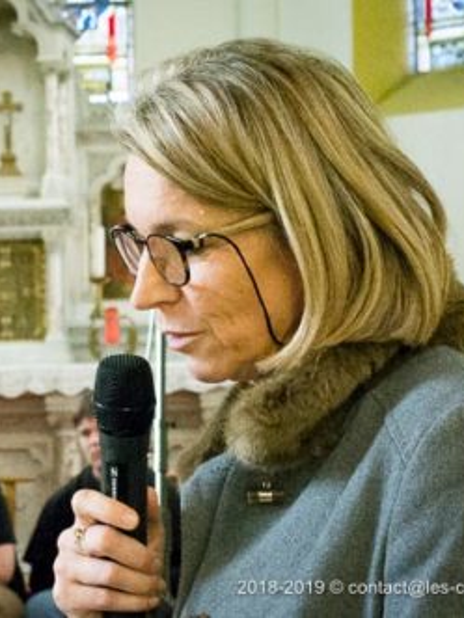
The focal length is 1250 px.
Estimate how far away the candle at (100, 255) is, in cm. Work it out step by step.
Opposite edges: (98, 224), (98, 279)
Actual size ≈ 29.3 cm
Apparent size = 279 − 224 = 55 px
Depth = focal length × actual size / apparent size = 1250 × 29.3 / 55 = 665.9 cm
